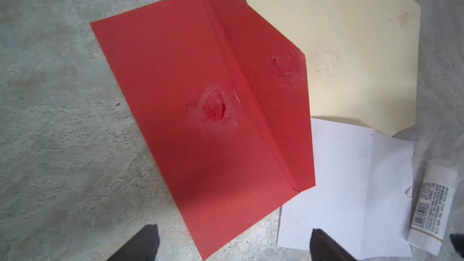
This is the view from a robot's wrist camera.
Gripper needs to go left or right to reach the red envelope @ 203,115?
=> left
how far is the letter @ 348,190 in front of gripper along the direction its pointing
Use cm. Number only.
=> 8.1
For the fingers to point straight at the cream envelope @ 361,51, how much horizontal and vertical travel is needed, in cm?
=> right 15.7, up 7.1
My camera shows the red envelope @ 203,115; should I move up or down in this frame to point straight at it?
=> up
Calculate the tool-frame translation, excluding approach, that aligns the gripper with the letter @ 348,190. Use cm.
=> right 12.3, down 5.1
